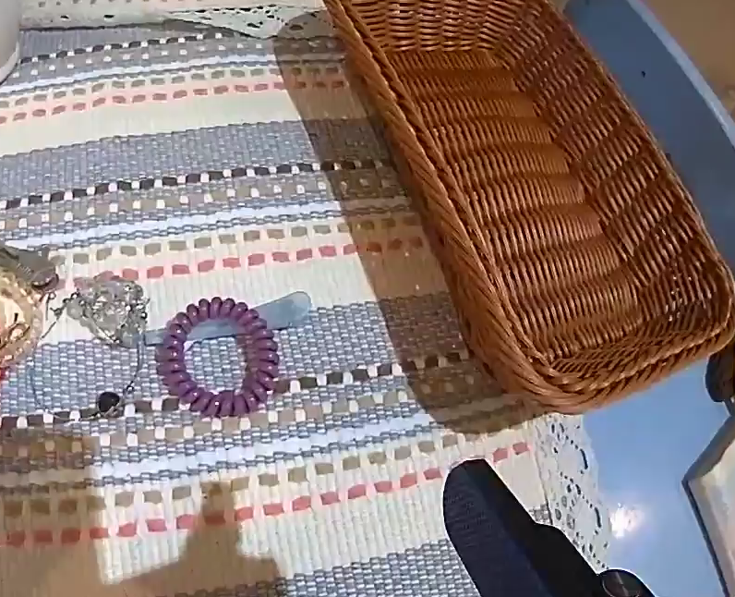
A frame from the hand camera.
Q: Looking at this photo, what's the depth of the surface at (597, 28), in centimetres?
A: 45.2
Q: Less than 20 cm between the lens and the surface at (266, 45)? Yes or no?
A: No
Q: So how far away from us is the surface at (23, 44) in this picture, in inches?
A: 12.5
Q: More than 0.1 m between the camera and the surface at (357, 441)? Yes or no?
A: Yes
